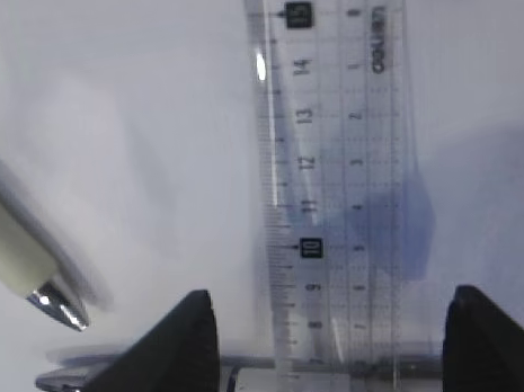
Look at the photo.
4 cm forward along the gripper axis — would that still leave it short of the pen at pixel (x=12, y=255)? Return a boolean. false
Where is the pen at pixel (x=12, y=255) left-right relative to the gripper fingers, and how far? 7.4 cm left
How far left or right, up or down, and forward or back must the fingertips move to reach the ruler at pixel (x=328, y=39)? 0.1 cm right / 5.5 cm up / 1.1 cm forward
